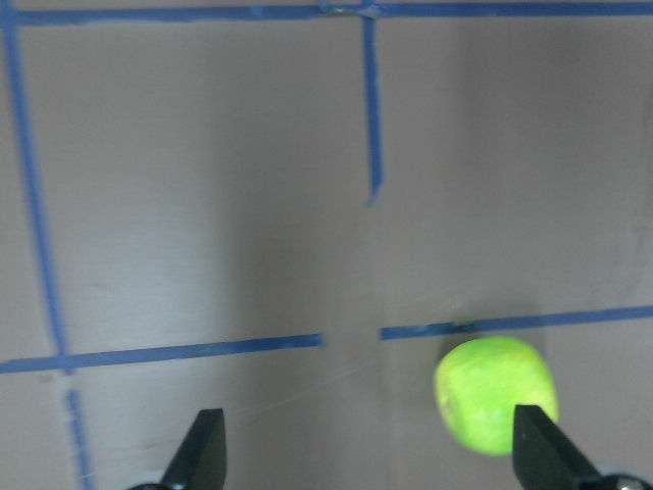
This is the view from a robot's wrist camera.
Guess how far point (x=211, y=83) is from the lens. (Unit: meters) 0.33 metres
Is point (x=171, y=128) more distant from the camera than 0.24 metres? yes
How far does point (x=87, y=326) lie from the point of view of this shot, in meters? 0.35 metres
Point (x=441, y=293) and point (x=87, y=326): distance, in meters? 0.27 metres
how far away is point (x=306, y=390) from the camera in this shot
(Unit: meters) 0.37 metres
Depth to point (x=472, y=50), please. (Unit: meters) 0.35 metres
